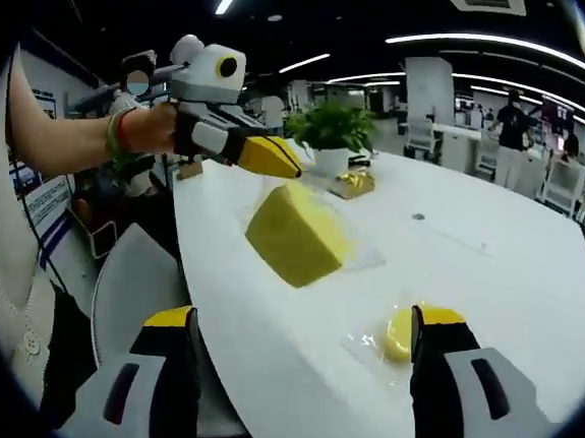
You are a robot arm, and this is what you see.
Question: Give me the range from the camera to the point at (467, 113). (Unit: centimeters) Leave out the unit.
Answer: 347.2

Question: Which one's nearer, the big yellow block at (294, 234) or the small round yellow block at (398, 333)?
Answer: big yellow block

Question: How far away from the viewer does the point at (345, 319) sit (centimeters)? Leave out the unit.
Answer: 31.7

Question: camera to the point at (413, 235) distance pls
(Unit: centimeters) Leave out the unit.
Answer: 47.8

